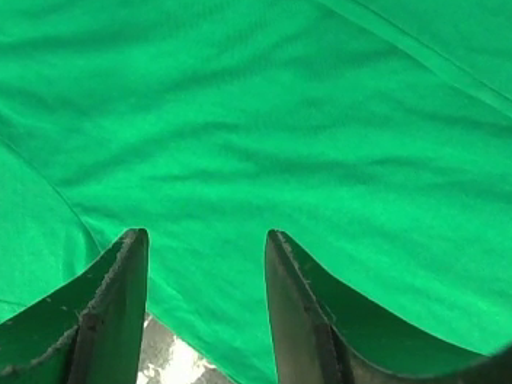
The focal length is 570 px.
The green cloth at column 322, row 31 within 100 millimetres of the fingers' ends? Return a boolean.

False

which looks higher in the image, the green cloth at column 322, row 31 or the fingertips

The green cloth at column 322, row 31

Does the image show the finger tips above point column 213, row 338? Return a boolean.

True

